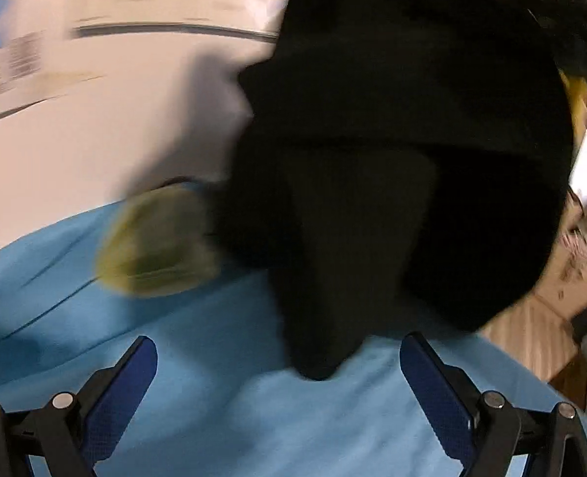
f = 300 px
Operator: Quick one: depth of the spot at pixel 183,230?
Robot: 10 inches.
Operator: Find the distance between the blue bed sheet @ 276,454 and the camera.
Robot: 5 inches.
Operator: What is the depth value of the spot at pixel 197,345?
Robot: 7 inches.
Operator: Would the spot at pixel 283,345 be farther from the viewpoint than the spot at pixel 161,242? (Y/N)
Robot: N.
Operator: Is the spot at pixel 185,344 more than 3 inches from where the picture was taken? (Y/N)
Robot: Y.
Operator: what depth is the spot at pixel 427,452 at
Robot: 5 inches.
